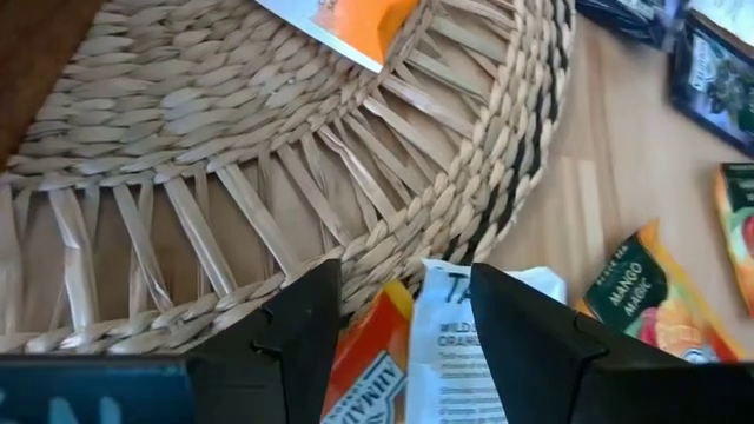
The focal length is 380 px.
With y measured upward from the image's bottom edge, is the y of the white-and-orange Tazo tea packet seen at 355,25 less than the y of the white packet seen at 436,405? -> No
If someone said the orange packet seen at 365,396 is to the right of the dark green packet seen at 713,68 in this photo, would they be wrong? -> Yes
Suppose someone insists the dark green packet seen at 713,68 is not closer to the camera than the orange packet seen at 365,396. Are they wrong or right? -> Right
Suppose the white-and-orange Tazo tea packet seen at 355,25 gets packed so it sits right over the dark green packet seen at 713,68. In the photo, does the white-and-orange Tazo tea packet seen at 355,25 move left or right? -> Right
